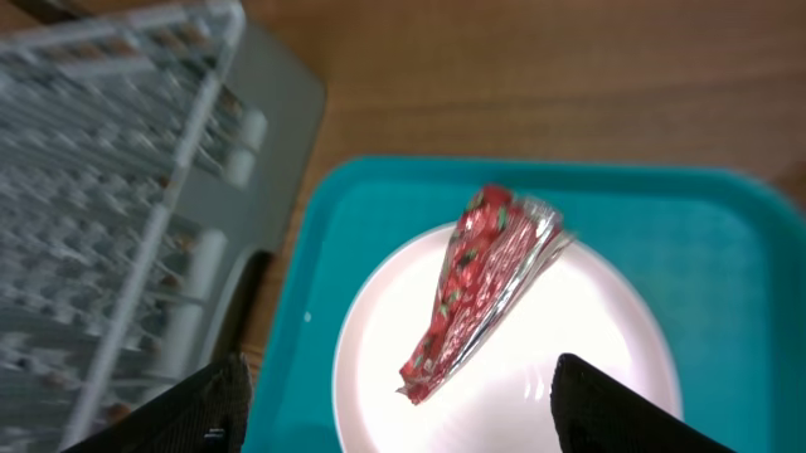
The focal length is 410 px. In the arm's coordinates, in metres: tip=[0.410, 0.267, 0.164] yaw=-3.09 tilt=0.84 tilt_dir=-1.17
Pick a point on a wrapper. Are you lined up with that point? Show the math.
Wrapper: at (510, 238)
Where the gripper would land if lowered vertically: (500, 372)
Error right in the picture ≈ 0.016 m
Error up in the picture ≈ 0.069 m
Picture right, in the arm's axes = (cos(yaw), sin(yaw)) = (cos(-3.09), sin(-3.09)) = (-0.999, -0.052)
Picture up, in the arm's axes = (-sin(yaw), cos(yaw)) = (0.052, -0.999)
Move = error right × picture right + error up × picture up = 0.016 × (-0.999, -0.052) + 0.069 × (0.052, -0.999) = (-0.012, -0.070) m
Target = tip + move = (0.410, 0.267) + (-0.012, -0.070) = (0.398, 0.197) m
Length of the move = √((-0.012)² + (-0.070)²) = 0.071 m
Lined up (within 0.02 m)? 0.071 ≥ 0.02, so no
